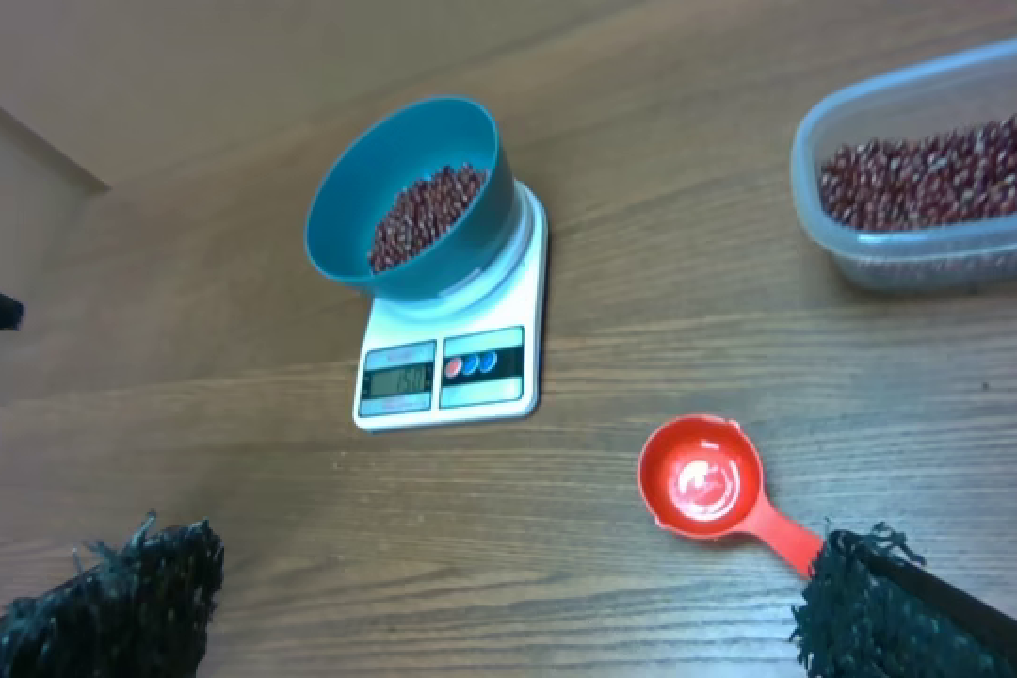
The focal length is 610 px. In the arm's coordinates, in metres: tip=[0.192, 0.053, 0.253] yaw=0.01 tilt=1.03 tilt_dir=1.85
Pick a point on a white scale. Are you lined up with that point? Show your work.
White scale: at (452, 347)
Where the gripper would land if it went straight down: (737, 662)
Error right in the image ≈ -0.166 m
Error up in the image ≈ 0.210 m
Image right, in the arm's axes = (cos(yaw), sin(yaw)) = (cos(0.01), sin(0.01)) = (1.000, 0.010)
Image up, in the arm's axes = (-sin(yaw), cos(yaw)) = (-0.010, 1.000)
Move = error right × image right + error up × image up = -0.166 × (1.000, 0.010) + 0.210 × (-0.010, 1.000) = (-0.168, 0.208) m
Goal = tip + move = (0.192, 0.053) + (-0.168, 0.208) = (0.024, 0.261) m
Distance to move = √((-0.168)² + 0.208²) = 0.267 m
Lined up (within 0.02 m)? 0.267 ≥ 0.02, so no
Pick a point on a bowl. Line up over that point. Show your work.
Bowl: at (439, 132)
Where the gripper would land if it went straight down: (737, 662)
Error right in the image ≈ -0.157 m
Error up in the image ≈ 0.376 m
Image right, in the arm's axes = (cos(yaw), sin(yaw)) = (cos(0.01), sin(0.01)) = (1.000, 0.010)
Image up, in the arm's axes = (-sin(yaw), cos(yaw)) = (-0.010, 1.000)
Move = error right × image right + error up × image up = -0.157 × (1.000, 0.010) + 0.376 × (-0.010, 1.000) = (-0.161, 0.374) m
Goal = tip + move = (0.192, 0.053) + (-0.161, 0.374) = (0.031, 0.427) m
Distance to move = √((-0.161)² + 0.374²) = 0.407 m
Already lined up (within 0.02 m)? 0.407 ≥ 0.02, so no
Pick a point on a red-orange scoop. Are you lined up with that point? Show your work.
Red-orange scoop: at (699, 462)
Where the gripper would land if it went straight down: (737, 662)
Error right in the image ≈ -0.002 m
Error up in the image ≈ 0.098 m
Image right, in the arm's axes = (cos(yaw), sin(yaw)) = (cos(0.01), sin(0.01)) = (1.000, 0.010)
Image up, in the arm's axes = (-sin(yaw), cos(yaw)) = (-0.010, 1.000)
Move = error right × image right + error up × image up = -0.002 × (1.000, 0.010) + 0.098 × (-0.010, 1.000) = (-0.003, 0.098) m
Goal = tip + move = (0.192, 0.053) + (-0.003, 0.098) = (0.189, 0.151) m
Distance to move = √((-0.003)² + 0.098²) = 0.098 m
Lined up (within 0.02 m)? 0.098 ≥ 0.02, so no
